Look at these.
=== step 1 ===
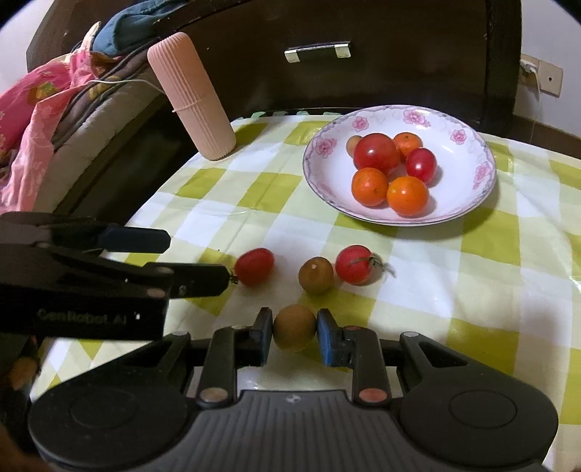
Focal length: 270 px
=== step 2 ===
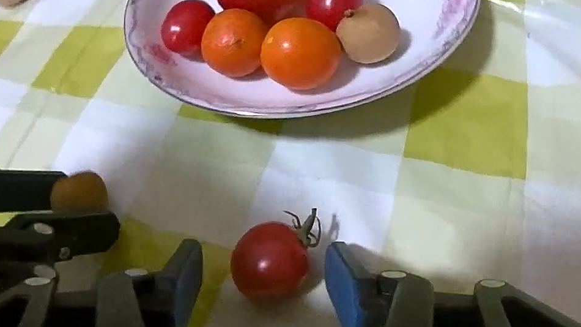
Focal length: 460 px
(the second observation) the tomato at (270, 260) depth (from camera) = 148 mm
